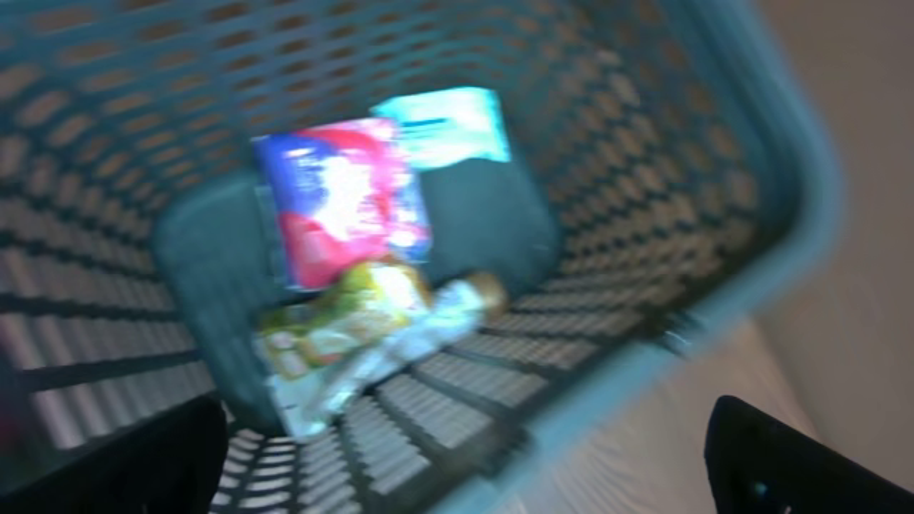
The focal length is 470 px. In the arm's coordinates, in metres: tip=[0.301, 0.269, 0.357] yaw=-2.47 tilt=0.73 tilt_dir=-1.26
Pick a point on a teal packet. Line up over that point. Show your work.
Teal packet: at (449, 119)
Spot straight below the gripper: (345, 376)
Gap right in the picture ≈ 0.085 m
Gap up in the picture ≈ 0.245 m
Picture right, in the arm's axes = (cos(yaw), sin(yaw)) = (cos(-2.47), sin(-2.47)) = (-0.783, -0.622)
Picture up, in the arm's axes = (-sin(yaw), cos(yaw)) = (0.622, -0.783)
Move = gap right * picture right + gap up * picture up = 0.085 * (-0.783, -0.622) + 0.245 * (0.622, -0.783) = (0.086, -0.245) m
Target = tip + move = (0.301, 0.269) + (0.086, -0.245) = (0.387, 0.024) m
Length of the move = sqrt(0.086^2 + (-0.245)^2) = 0.260 m
Lined up already (within 0.02 m)? 0.260 >= 0.02, so no
